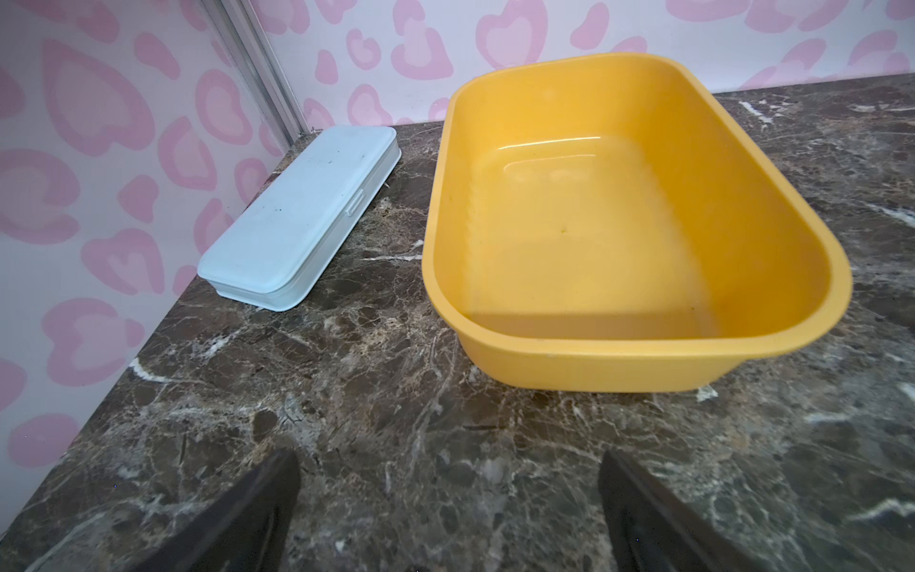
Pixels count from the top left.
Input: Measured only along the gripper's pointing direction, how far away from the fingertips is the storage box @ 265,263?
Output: Still 5.7 in.
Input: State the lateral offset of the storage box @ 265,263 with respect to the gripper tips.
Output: About 5.1 in to the left.
